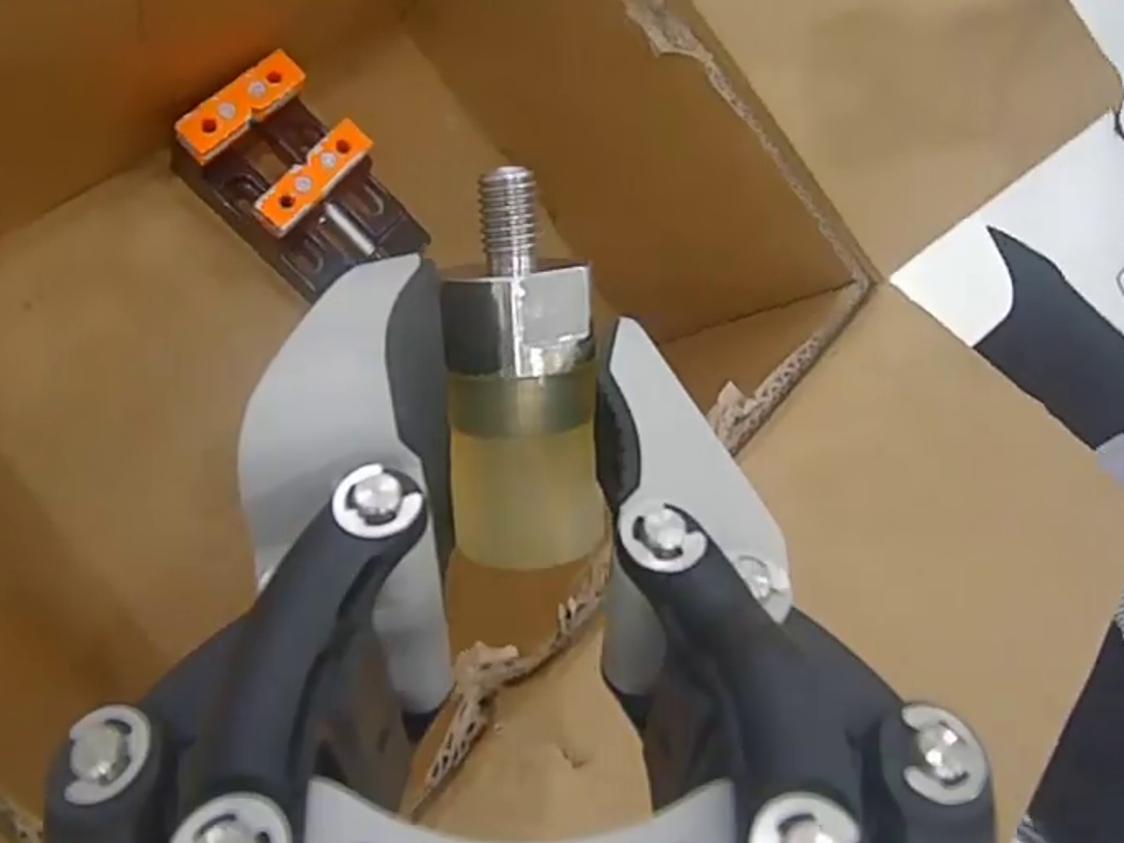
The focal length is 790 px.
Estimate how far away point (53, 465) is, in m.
0.304
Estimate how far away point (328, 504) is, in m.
0.088
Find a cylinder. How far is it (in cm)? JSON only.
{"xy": [519, 316], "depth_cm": 11.8}
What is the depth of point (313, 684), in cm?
7.4
